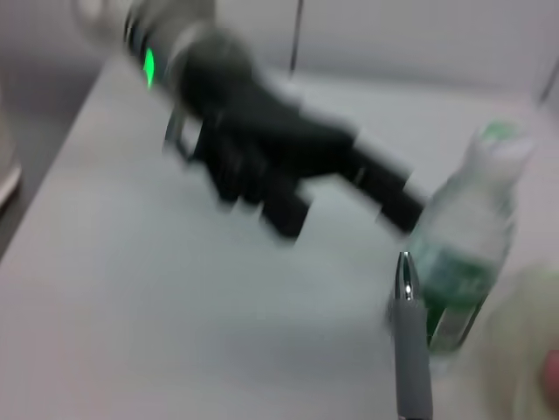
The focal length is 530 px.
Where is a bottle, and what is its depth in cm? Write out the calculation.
Location: (460, 240)
Edge pixels: (422, 215), (505, 259)
Span in pixels = √((505 - 422)² + (259 - 215)²) = 94 px
Actual span ≈ 5.4 cm
Depth = focal length × actual span / span in pixels = 530 × 5.4 / 94 = 30.4 cm
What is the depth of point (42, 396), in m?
0.34
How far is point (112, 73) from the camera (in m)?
0.66
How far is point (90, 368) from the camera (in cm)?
35.7
